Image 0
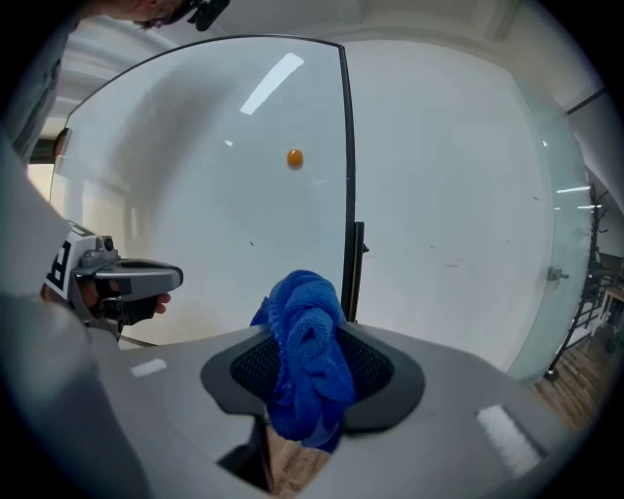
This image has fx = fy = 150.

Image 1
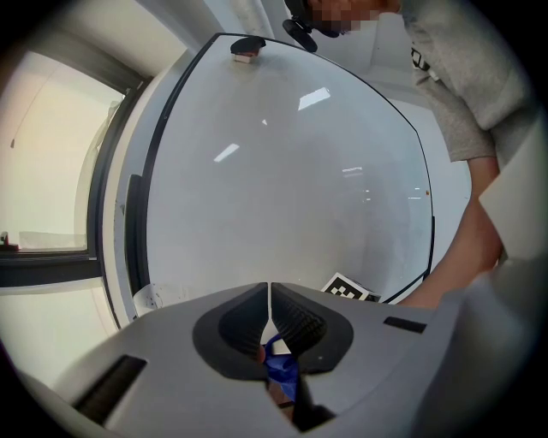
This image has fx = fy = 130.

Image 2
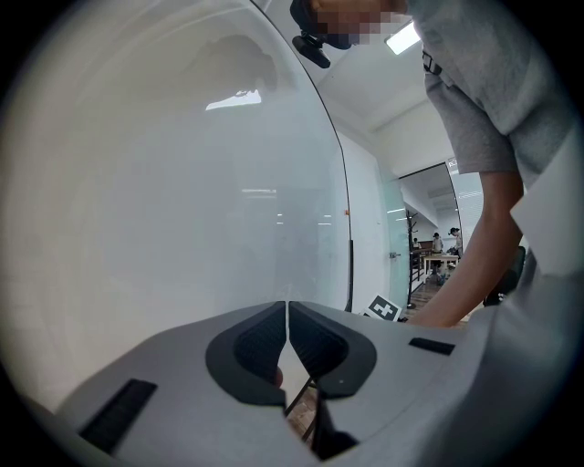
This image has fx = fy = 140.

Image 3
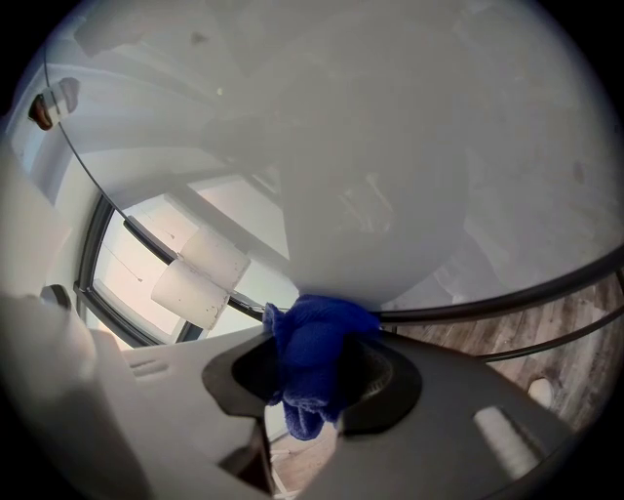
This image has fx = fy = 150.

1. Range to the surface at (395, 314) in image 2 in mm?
219
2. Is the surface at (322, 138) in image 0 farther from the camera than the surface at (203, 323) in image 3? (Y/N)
Y.
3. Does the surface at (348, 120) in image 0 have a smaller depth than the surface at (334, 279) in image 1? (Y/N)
N.
